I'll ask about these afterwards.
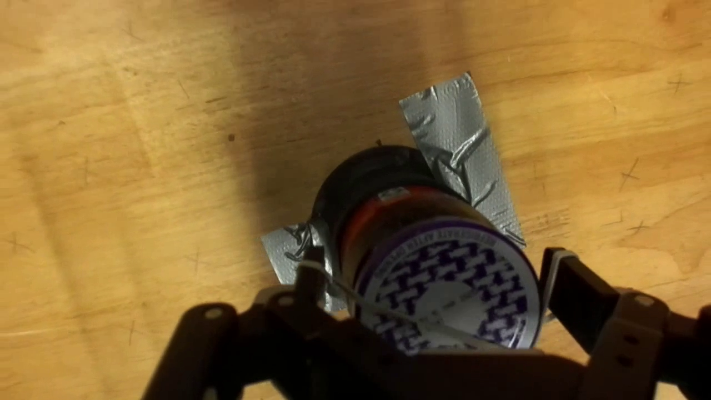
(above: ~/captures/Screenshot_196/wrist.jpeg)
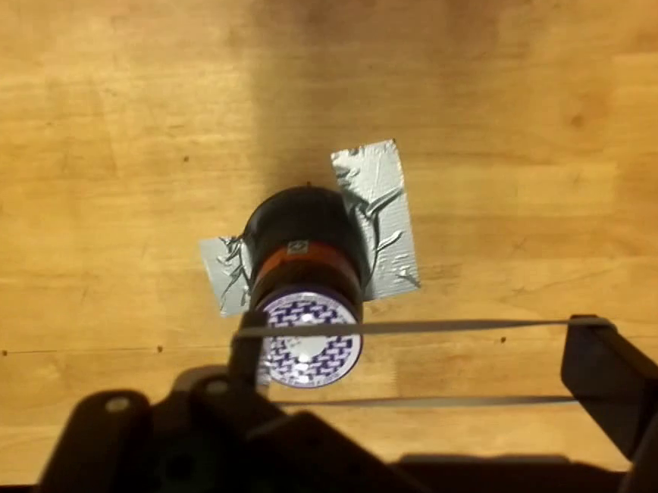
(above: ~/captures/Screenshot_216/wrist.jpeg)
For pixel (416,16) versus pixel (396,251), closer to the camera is pixel (416,16).
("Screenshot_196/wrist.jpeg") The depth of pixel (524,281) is 0.143 meters.
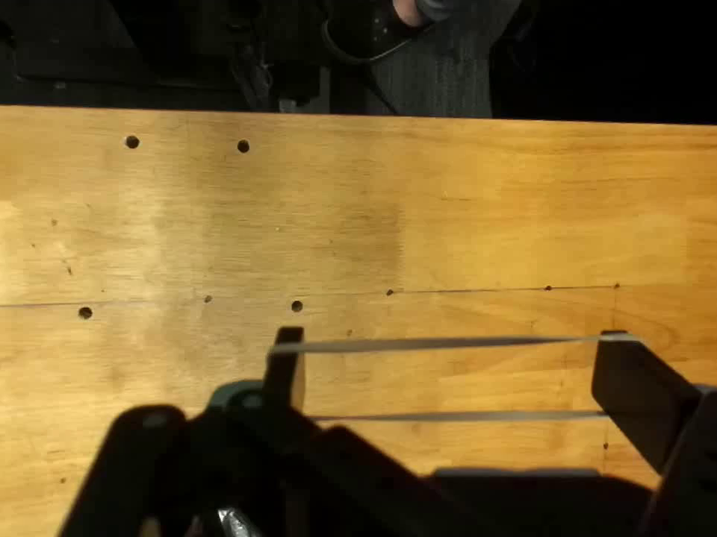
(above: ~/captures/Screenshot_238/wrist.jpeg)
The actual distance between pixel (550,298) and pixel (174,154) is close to 0.333 meters.
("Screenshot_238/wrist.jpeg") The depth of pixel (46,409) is 0.408 meters.
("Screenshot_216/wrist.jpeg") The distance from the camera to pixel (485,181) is 0.419 meters.
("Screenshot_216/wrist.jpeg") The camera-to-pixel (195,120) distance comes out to 0.398 meters.
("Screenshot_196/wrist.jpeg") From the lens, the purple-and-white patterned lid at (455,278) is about 0.142 meters away.
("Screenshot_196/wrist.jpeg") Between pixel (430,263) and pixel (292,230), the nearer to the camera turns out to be pixel (430,263).
